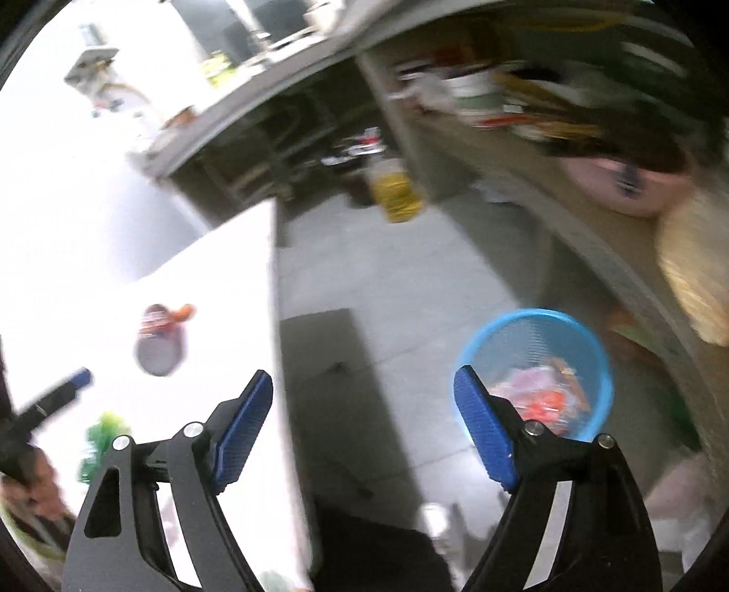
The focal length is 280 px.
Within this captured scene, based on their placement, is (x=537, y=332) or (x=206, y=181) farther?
(x=206, y=181)

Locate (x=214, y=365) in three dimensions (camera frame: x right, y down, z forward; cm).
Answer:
(-15.2, 6.7, 25.4)

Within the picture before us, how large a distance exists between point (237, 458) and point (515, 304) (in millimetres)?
733

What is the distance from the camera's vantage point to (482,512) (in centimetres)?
40.2

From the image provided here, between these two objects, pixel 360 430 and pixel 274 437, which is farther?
pixel 360 430

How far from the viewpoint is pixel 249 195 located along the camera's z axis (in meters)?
1.551

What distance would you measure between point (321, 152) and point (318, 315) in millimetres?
925

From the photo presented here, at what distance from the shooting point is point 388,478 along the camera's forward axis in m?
0.538

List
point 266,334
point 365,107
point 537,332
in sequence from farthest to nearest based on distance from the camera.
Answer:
point 365,107 > point 537,332 > point 266,334

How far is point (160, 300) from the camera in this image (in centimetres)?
46.6

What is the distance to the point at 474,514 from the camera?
1.337 feet

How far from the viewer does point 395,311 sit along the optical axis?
0.827 meters

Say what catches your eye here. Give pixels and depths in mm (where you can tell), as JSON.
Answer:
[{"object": "yellow-filled jar", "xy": [394, 191], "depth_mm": 1001}, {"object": "blue mesh bin", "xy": [538, 369]}, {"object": "can", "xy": [160, 342], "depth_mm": 270}, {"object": "green scrap", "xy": [103, 444]}]

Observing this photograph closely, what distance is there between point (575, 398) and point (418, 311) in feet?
1.632

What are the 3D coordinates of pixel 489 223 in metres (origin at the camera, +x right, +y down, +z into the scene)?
(0.436, -0.264, 0.865)

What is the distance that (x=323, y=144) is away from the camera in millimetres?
1305

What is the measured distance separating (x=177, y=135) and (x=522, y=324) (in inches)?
55.18

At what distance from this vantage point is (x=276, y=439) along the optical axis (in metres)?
0.173
